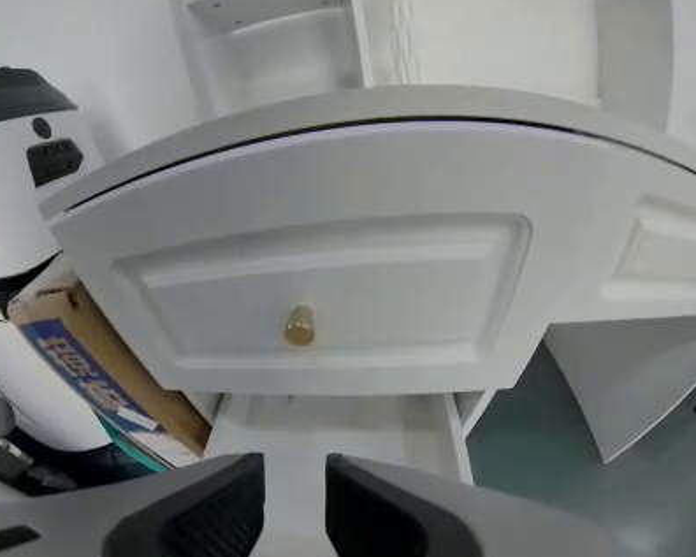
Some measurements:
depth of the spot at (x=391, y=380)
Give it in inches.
8.8 inches
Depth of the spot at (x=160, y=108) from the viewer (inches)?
22.5 inches
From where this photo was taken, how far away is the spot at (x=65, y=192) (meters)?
0.124 meters
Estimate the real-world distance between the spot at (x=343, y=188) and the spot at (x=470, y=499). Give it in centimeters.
14.1 centimeters
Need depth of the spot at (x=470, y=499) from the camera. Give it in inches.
2.3 inches
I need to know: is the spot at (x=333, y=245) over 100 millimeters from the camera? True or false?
true
